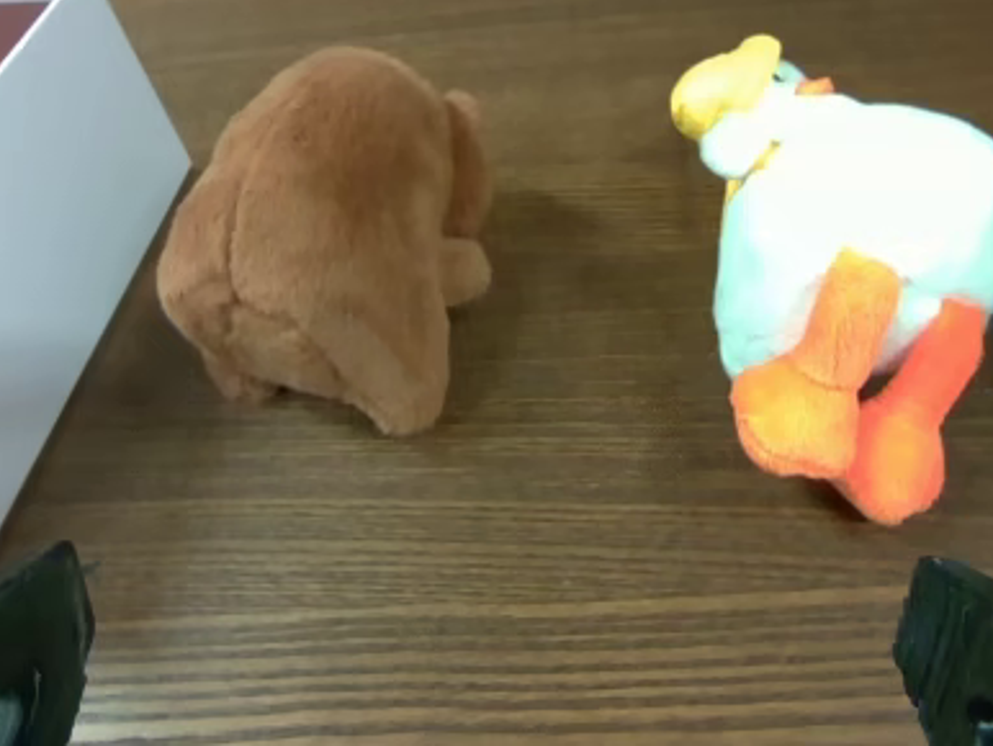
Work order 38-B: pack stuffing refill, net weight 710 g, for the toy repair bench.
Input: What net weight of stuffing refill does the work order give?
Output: 710 g
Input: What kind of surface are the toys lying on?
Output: They are lying on a brown surface with a wood-grain pattern.
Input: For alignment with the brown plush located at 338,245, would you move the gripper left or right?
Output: Left.
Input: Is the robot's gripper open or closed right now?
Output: The gripper is open, with its two dark fingers far apart.
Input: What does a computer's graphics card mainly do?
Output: It renders images for display.
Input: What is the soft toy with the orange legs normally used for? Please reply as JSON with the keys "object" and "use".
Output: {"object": "soft toy with orange legs", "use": "playing and cuddling"}
